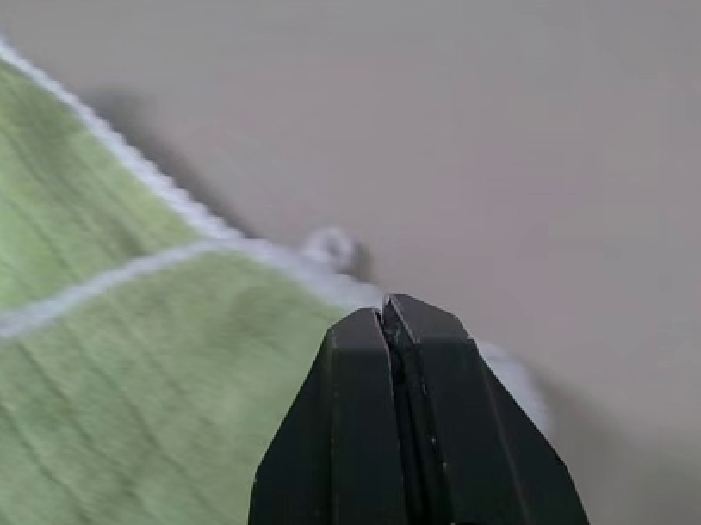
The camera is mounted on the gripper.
Input: Estimate the distance between the camera and point x=384, y=444. Tell me briefly.
Output: 6.4 cm from the camera.
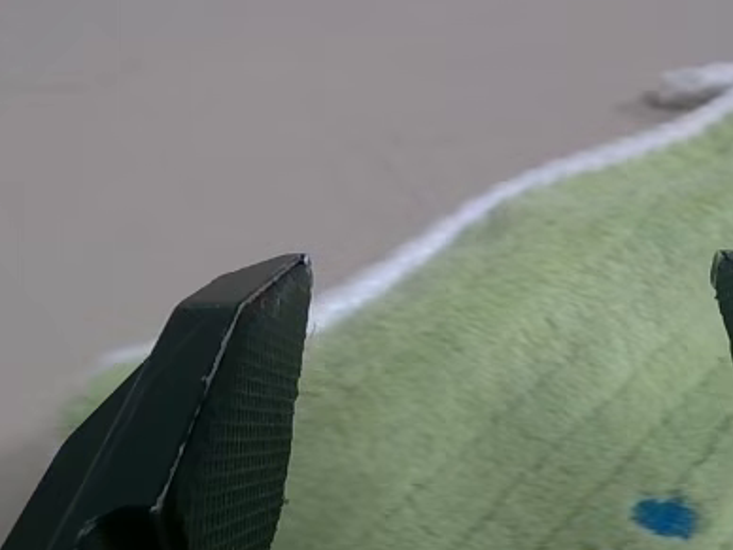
Input: Estimate the distance between the camera and point x=99, y=93. Tell me briefly.
Output: 26.2 cm from the camera.
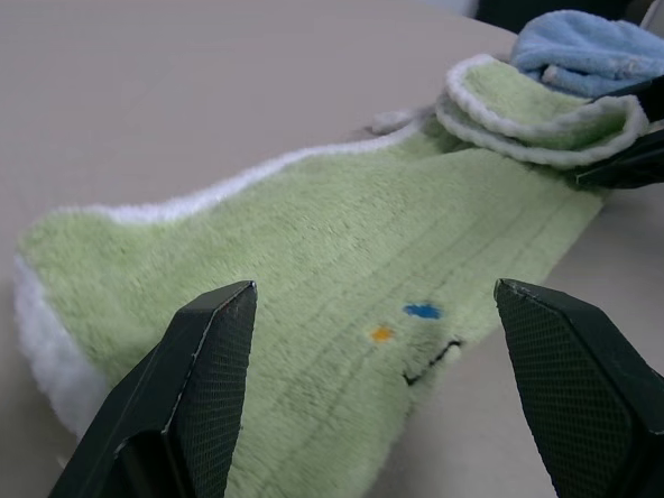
Input: Estimate the distance between the camera and point x=294, y=397. Tell me briefly.
Output: 10.3 cm from the camera.
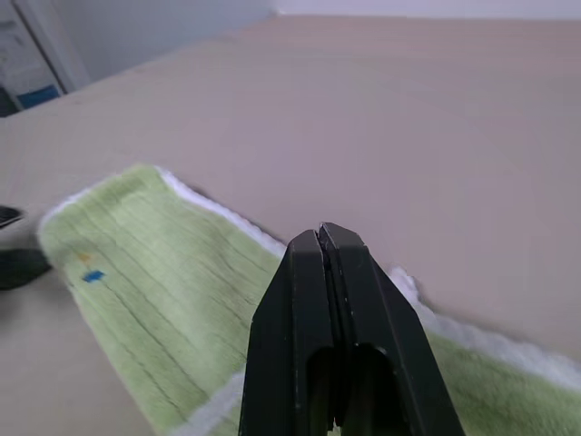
Input: Estimate the distance between the camera and point x=93, y=332. Tell me briefly.
Output: 18.8 cm from the camera.
